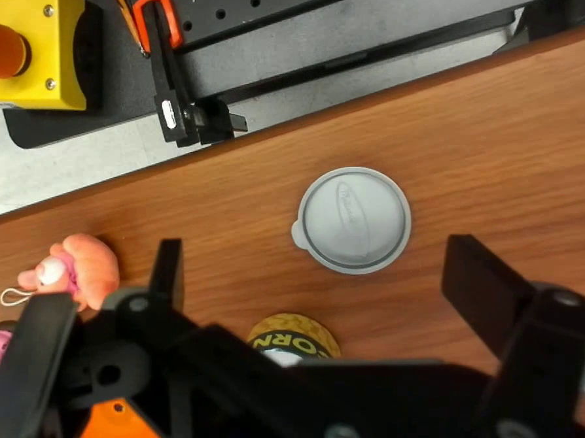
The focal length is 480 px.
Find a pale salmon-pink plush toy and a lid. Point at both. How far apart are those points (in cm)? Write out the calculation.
Pale salmon-pink plush toy: at (76, 272), depth ~ 32.0 cm
Lid: at (350, 229), depth ~ 29.0 cm
Gap across the image ~ 17.7 cm
Depth gap = 32.0 - 29.0 = 3.0 cm
Straight-line distance = sqrt(gap across the image**2 + depth gap**2) = sqrt(17.7**2 + 3.0**2) = 18.0 cm
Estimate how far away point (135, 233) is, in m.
0.33
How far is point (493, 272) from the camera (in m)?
0.13
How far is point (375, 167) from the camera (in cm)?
28.3
